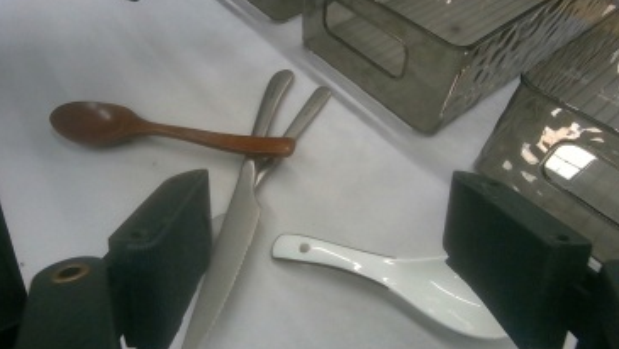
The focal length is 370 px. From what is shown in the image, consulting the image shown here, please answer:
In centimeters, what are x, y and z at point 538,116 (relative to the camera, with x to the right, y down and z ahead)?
(12.0, -3.1, 19.6)

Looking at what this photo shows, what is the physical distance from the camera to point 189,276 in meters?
0.08

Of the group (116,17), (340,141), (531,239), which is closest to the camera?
(531,239)

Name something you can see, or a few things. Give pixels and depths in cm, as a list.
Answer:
- white spoon (394,276): 19.8 cm

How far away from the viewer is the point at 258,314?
0.20 meters

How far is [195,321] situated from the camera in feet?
0.58

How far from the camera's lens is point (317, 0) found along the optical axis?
28.3cm

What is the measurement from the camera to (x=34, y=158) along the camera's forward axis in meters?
0.26

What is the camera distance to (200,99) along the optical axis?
11.53 inches

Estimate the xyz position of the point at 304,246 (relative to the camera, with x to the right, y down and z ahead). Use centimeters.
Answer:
(-0.3, 4.2, 21.5)

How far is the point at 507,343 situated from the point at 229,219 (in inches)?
6.32

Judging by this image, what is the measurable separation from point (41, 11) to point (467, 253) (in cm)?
45.7

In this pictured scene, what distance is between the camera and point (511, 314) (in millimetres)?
80

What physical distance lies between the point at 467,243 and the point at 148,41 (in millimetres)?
340

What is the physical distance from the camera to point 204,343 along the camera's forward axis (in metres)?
0.19

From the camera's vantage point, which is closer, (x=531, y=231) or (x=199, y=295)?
(x=531, y=231)

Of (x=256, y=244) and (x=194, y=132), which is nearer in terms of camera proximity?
(x=256, y=244)

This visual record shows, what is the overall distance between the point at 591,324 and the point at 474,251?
27 millimetres
